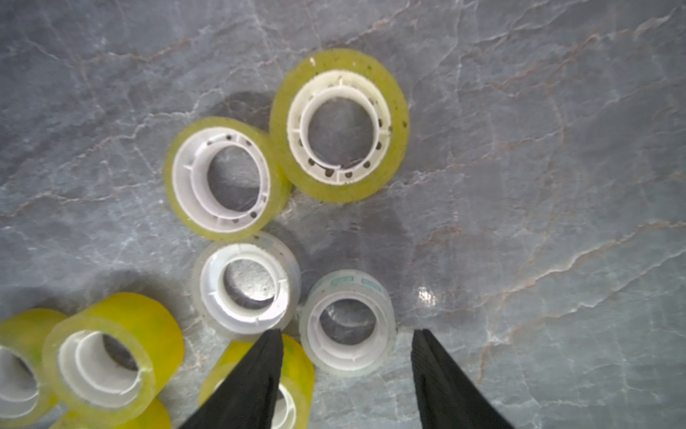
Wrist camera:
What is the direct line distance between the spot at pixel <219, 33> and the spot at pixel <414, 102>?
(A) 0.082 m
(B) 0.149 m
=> A
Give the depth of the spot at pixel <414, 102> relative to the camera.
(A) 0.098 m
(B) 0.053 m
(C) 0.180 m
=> A
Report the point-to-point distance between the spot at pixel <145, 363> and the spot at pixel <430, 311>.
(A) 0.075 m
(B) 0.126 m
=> B
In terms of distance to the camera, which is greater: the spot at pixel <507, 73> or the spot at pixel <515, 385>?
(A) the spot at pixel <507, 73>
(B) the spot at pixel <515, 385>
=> B
